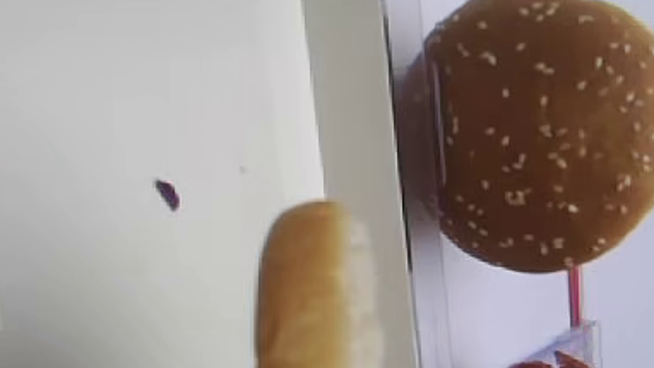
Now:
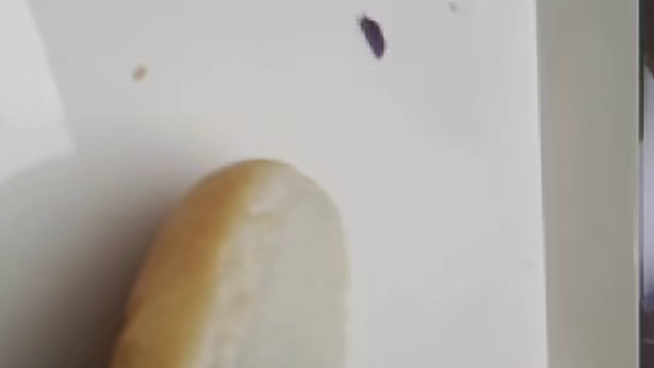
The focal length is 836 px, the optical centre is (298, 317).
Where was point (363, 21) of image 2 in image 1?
[158, 183]
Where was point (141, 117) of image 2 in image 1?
out of view
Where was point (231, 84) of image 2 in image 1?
[37, 235]
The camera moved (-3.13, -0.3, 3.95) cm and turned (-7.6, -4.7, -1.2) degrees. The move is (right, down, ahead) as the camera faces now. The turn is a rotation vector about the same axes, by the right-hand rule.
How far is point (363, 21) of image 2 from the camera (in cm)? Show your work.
Match in image 1: (158, 183)
Lens distortion: small
With the camera's turn undone = (158, 183) rotated by (7.6, 4.7, 1.2) degrees = (229, 66)
Parallax in x = 229 - 363 = -134 px
Pixels from centre = 229 - 298 = -69 px
Depth = (focal length × move right - pixels from centre × move ahead) / parallax = (836 × (-3.13) - (-69) × 3.95) / (-134) = (-2616.68 - (-272.55)) / (-134) = -2344.13 / (-134) = 17.5 cm
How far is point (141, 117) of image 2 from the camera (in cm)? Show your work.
Match in image 1: out of view, so can't triangulate
Estimated depth ≈ 14.3 cm
